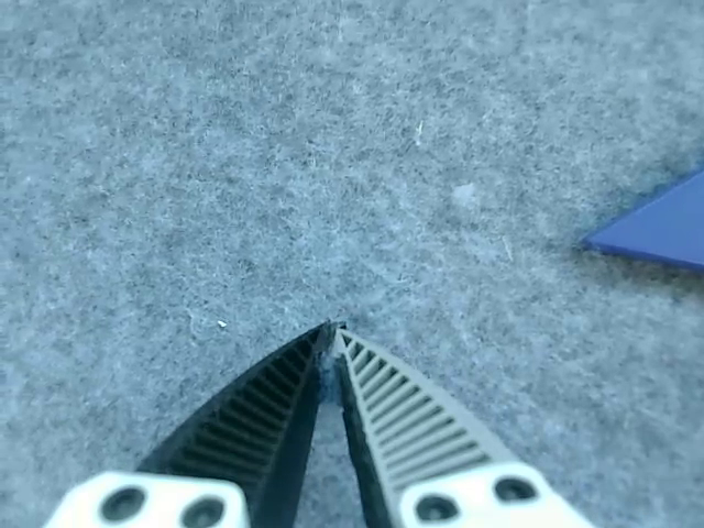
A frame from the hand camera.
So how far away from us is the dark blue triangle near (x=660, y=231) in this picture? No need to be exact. around 0.12 m
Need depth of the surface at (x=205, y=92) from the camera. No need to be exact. around 0.16 m
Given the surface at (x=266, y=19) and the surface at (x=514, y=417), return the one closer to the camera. the surface at (x=514, y=417)
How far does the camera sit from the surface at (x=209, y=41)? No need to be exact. around 0.16 m
